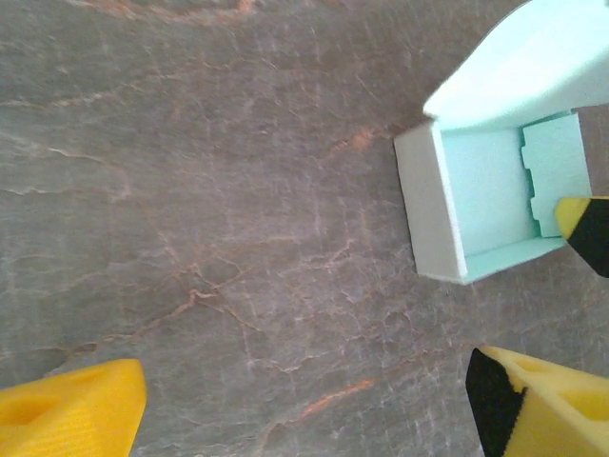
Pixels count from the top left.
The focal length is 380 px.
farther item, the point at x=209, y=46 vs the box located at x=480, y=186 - The box located at x=480, y=186
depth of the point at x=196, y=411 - 8.2 inches
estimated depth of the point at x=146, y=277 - 7.9 inches
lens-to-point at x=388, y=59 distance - 10.8 inches
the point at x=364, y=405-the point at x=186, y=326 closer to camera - The point at x=186, y=326
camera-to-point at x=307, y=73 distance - 9.7 inches
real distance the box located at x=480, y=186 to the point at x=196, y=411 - 10.3 inches
